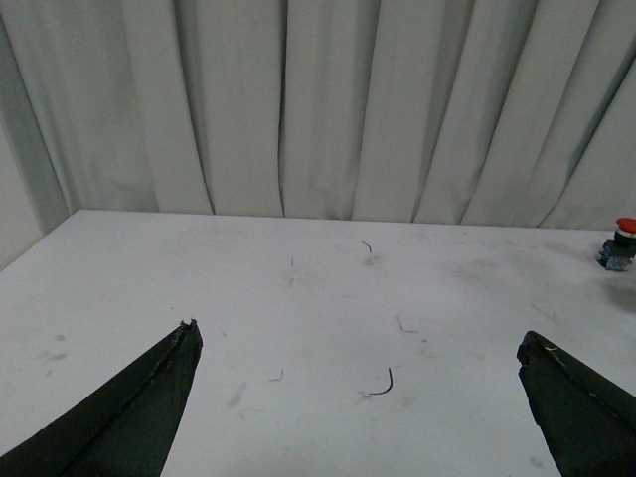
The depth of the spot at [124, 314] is 48.0 cm.
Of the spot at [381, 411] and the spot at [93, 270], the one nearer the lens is the spot at [381, 411].
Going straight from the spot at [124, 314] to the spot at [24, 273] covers 18.6 cm.
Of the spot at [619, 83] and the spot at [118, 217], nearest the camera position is the spot at [619, 83].
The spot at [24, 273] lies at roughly 54.1 cm from the camera.
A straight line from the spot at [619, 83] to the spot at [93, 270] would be 78.4 cm long.
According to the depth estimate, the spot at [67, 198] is 67.1 cm from the camera.
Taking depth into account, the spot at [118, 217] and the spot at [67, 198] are 9.0 cm apart.
